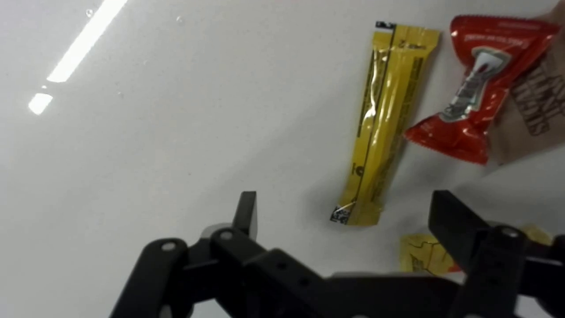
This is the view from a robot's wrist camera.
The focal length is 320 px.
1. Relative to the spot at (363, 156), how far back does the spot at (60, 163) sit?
53 millimeters.
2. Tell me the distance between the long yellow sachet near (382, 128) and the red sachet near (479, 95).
44 millimeters.
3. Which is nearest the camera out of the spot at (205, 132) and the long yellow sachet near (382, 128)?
The long yellow sachet near (382, 128).
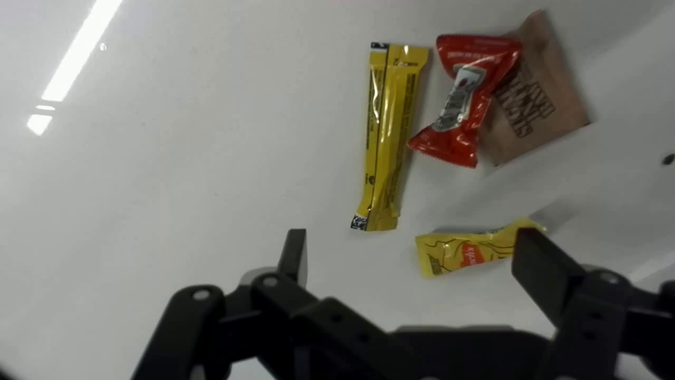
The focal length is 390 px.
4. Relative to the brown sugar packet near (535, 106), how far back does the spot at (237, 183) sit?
57 millimeters.
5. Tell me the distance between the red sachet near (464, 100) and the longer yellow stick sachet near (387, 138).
43 millimeters.
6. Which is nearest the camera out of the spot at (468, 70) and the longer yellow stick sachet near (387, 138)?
The spot at (468, 70).
